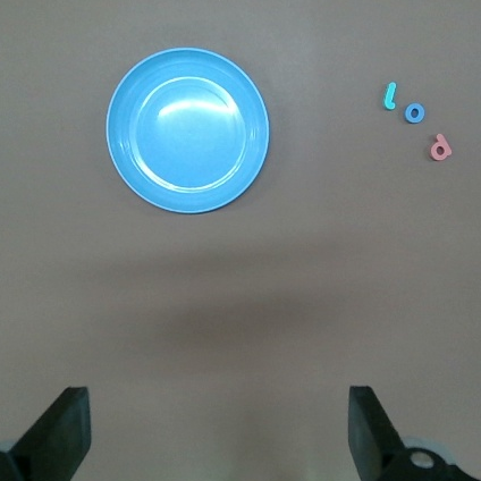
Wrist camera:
pre-approach gripper alignment for the blue plate near (188, 131) - left by 2.6 in / up by 6.0 in
the blue plate near (188, 131) depth along approach from the gripper tips - 15.9 in
